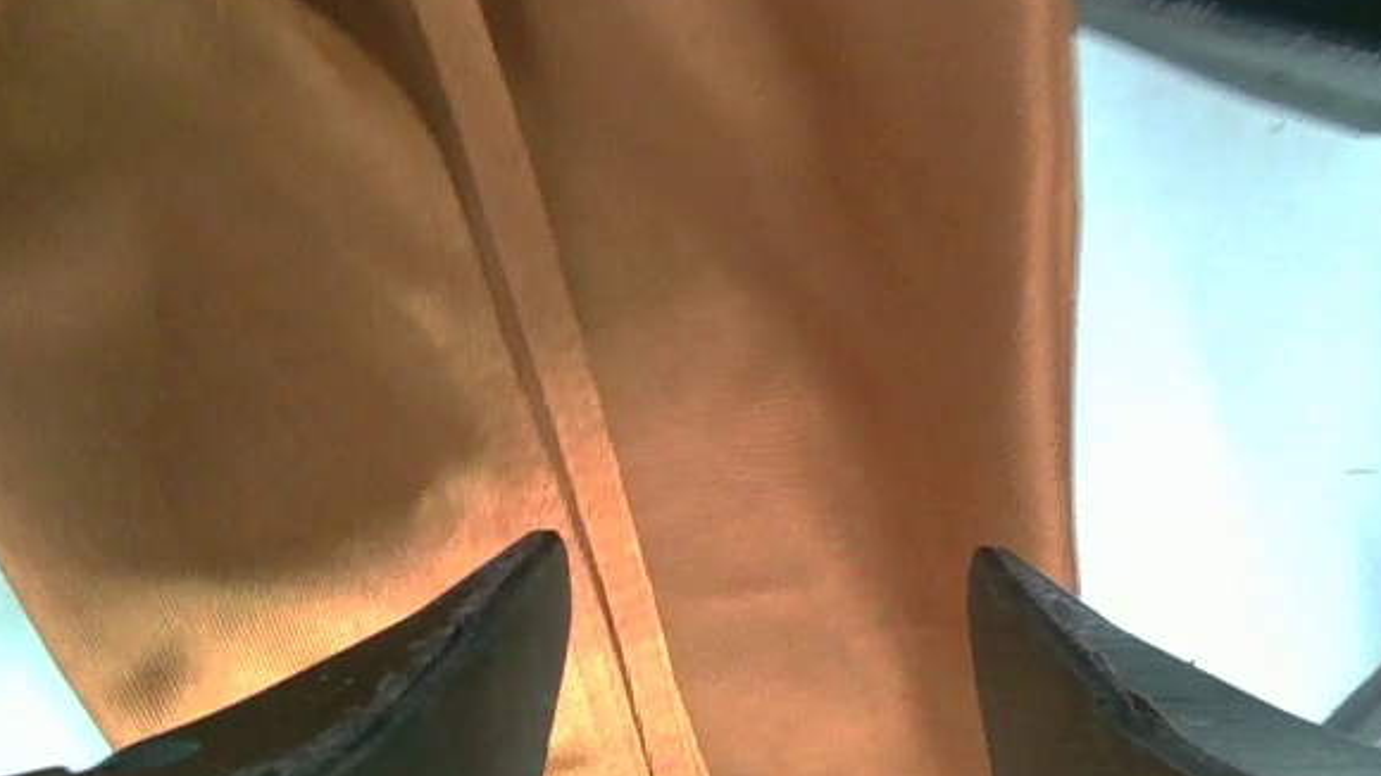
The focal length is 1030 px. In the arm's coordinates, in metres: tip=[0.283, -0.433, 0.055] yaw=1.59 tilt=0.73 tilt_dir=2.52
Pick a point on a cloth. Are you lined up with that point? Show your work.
Cloth: at (379, 217)
Going straight down, the gripper lands at: (655, 483)
Error right in the picture ~ -0.042 m
Error up in the picture ~ 0.049 m
Picture right, in the arm's axes = (cos(yaw), sin(yaw)) = (cos(1.59), sin(1.59)) = (-0.019, 1.000)
Picture up, in the arm's axes = (-sin(yaw), cos(yaw)) = (-1.000, -0.019)
Move = error right * picture right + error up * picture up = -0.042 * (-0.019, 1.000) + 0.049 * (-1.000, -0.019) = (-0.048, -0.043) m
Target = tip + move = (0.283, -0.433) + (-0.048, -0.043) = (0.235, -0.476) m
Distance to move = sqrt((-0.048)**2 + (-0.043)**2) = 0.064 m
Lined up (within 0.02 m)? 0.064 >= 0.02, so no
